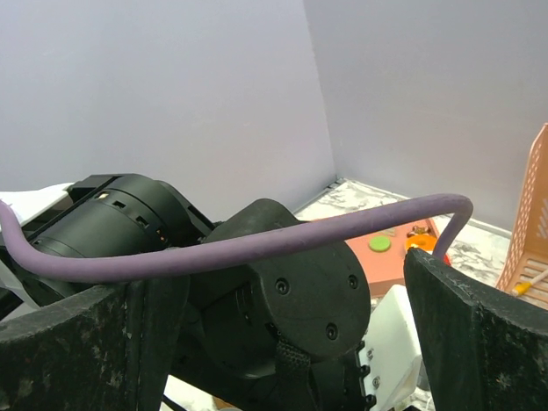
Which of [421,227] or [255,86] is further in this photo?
[255,86]

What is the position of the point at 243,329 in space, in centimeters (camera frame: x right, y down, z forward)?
(-1.1, 4.8, 14.9)

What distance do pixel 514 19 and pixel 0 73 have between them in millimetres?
796

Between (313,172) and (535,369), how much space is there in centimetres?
103.4

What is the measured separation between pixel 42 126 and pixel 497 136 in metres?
0.801

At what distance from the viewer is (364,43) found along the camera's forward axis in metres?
0.822

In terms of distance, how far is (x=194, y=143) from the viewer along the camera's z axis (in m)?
0.835

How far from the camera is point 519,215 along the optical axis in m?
0.585

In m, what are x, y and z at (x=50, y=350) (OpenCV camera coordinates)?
(-0.041, 0.027, 0.074)

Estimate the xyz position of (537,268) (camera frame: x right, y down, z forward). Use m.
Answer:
(0.484, 0.115, 0.653)

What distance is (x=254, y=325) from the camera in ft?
0.470

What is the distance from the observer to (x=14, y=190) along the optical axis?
666 mm

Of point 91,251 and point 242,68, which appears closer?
point 91,251

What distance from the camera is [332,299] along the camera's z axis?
15.3 cm

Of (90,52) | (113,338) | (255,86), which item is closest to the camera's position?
(113,338)

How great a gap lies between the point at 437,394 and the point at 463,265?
0.696 meters

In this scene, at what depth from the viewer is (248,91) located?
2.872 feet

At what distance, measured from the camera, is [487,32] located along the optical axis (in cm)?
60.7

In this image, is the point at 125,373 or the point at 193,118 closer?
the point at 125,373

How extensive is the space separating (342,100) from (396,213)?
0.907 m

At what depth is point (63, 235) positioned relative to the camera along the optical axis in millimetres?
183

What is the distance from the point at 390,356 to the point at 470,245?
660mm

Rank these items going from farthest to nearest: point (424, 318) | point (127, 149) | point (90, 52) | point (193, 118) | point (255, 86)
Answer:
point (255, 86)
point (193, 118)
point (127, 149)
point (90, 52)
point (424, 318)
